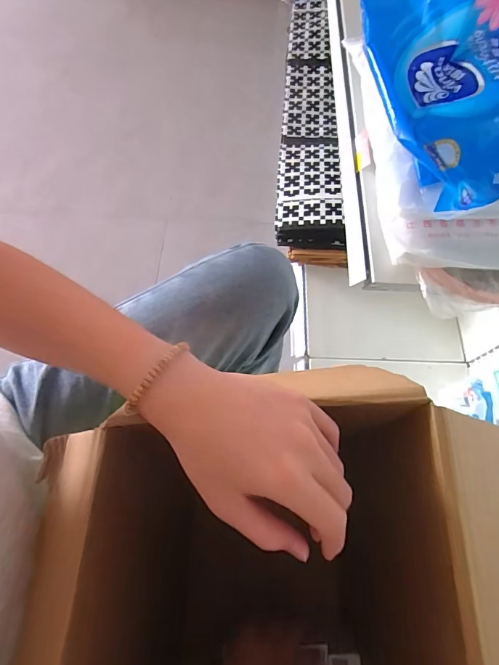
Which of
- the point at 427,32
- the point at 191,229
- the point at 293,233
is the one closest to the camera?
the point at 427,32

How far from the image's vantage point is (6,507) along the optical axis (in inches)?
12.47

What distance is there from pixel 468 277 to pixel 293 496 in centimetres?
44.0

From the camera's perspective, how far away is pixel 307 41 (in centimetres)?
110.3

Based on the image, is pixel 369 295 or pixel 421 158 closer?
pixel 421 158

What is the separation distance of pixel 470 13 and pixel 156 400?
0.594 m

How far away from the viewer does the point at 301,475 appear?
230 millimetres

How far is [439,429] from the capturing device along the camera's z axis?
289 mm

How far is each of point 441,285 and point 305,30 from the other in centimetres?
104.1

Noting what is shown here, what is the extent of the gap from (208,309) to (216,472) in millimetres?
197

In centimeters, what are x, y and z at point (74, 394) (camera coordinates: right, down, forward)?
(-16.2, 5.4, 39.8)

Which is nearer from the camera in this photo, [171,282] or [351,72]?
[171,282]

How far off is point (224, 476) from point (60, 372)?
23.6cm

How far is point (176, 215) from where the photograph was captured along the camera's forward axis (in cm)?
146.1

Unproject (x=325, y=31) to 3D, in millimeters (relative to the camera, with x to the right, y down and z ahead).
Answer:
(228, -901, 1092)

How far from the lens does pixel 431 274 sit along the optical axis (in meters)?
0.524

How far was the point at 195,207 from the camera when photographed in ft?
4.702

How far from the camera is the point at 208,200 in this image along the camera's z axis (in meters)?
1.416

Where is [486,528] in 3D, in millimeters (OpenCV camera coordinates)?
(355, 286, 643)

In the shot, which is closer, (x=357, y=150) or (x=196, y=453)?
(x=196, y=453)

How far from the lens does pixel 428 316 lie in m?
0.872

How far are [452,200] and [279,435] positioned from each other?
39.4cm

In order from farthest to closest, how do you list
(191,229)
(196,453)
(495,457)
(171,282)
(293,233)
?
(191,229) > (293,233) > (495,457) > (171,282) > (196,453)
